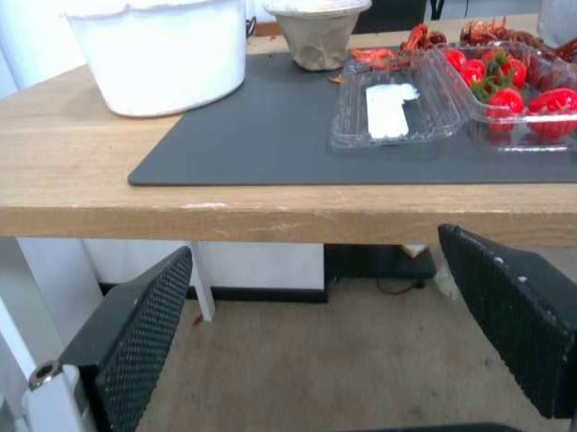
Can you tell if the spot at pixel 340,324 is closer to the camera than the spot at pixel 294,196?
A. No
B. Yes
A.
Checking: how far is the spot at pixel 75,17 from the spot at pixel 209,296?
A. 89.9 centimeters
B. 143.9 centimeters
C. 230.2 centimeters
A.
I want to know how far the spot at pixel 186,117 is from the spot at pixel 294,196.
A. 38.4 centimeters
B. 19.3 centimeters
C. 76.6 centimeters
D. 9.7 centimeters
B.
